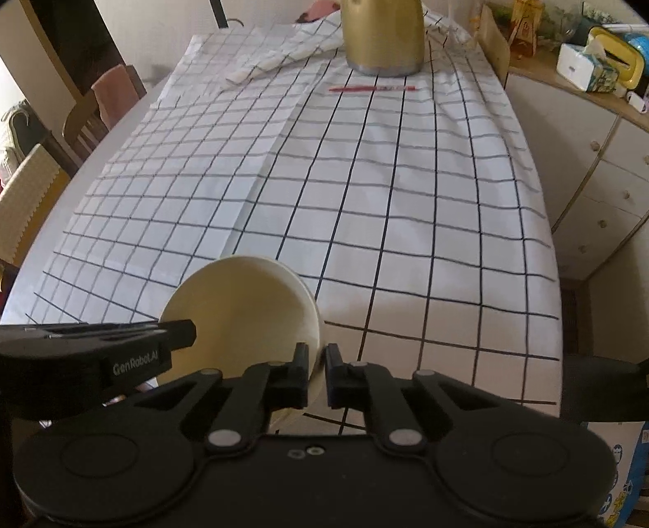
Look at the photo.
From this vantage point, how far off is the spot at (555, 287)? A rough figure will do. Answer: 24 cm
Find the depth of the spot at (424, 348). A rough figure will do. Answer: 24 cm
What depth would a depth sensor at the camera report for the spot at (214, 75)? A rough figure will do. Answer: 53 cm
Calculate the distance from the spot at (337, 268) to the spot at (355, 162). A rough figure will do. Answer: 14 cm
Compute the depth of the spot at (337, 268) in camera coordinates. A rough figure will do. Answer: 28 cm
How far does the spot at (355, 162) lie from the point of view of this shot? A rough figure will do. Answer: 35 cm
